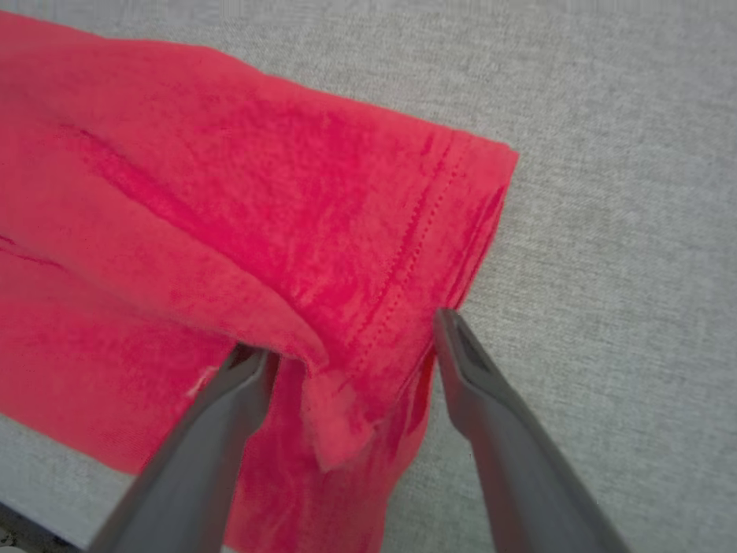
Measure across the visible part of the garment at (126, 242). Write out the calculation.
Physical size ≈ 14.5 cm
Edge pixels: (62, 441), (191, 46)
Apparent size = √((191 − 62)² + (441 − 46)²) = 416 px
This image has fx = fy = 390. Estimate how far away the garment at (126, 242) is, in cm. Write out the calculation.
Distance from the camera = focal length × physical size / apparent size = 390 × 14.5 / 416 = 13.6 cm
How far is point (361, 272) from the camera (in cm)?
11.8
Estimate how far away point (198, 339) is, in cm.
12.6
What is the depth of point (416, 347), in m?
0.113
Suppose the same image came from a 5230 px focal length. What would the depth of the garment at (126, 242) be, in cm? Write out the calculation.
Distance from the camera = focal length × physical size / apparent size = 5230 × 14.5 / 416 = 182.3 cm
